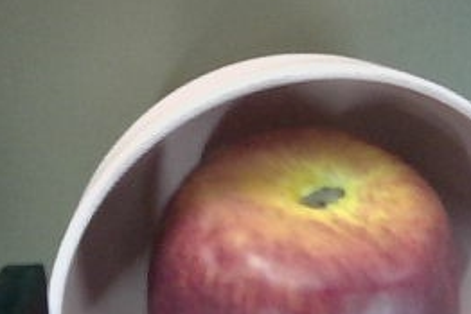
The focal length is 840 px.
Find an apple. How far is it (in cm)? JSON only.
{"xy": [304, 270], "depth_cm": 17.8}
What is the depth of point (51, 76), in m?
0.221
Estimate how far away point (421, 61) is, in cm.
23.7
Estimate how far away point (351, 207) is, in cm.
18.6
